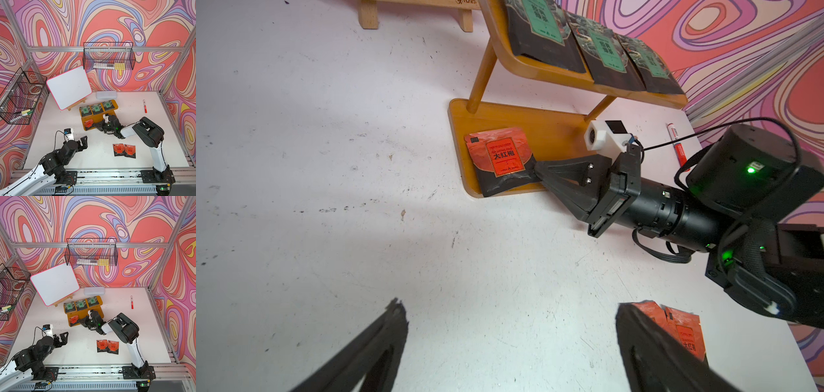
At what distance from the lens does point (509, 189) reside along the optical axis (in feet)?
0.882

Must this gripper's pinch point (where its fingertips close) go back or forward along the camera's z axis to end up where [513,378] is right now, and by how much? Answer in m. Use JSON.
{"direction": "forward", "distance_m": 0.109}

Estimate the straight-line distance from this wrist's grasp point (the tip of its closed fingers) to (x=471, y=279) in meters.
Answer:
0.138

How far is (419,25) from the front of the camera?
33.6 centimetres

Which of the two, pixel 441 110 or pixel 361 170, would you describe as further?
pixel 441 110

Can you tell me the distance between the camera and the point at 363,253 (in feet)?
0.629

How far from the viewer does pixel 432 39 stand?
1.108ft

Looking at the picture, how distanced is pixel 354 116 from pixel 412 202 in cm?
11.0

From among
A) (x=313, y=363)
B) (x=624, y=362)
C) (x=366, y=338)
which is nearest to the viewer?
(x=366, y=338)

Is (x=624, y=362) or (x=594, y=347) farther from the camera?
(x=594, y=347)

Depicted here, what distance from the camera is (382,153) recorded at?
23.4 cm

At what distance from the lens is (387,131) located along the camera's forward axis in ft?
0.808

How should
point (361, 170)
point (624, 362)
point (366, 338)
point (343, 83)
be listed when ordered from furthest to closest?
point (343, 83), point (361, 170), point (624, 362), point (366, 338)

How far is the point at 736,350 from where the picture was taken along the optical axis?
14.27 inches

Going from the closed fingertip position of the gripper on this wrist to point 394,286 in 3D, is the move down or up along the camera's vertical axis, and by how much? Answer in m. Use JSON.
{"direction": "down", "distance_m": 0.027}

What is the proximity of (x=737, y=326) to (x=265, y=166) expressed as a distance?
0.692 meters

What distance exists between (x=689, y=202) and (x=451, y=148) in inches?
10.77

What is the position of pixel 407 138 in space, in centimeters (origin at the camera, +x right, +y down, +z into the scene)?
(-12.0, -5.8, 25.4)

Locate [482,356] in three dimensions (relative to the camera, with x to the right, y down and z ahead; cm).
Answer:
(-2.6, 14.0, 20.0)

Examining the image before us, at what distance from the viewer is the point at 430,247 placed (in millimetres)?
217

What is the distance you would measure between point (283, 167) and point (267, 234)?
0.057m

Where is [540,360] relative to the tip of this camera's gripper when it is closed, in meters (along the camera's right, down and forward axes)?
(0.029, 0.108, 0.125)

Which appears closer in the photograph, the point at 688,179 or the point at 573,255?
the point at 688,179

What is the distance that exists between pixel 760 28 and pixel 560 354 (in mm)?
869

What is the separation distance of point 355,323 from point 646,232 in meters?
0.284

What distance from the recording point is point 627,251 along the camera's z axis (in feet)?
1.122

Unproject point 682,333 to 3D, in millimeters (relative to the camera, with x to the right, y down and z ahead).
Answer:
(247, 191, 316)
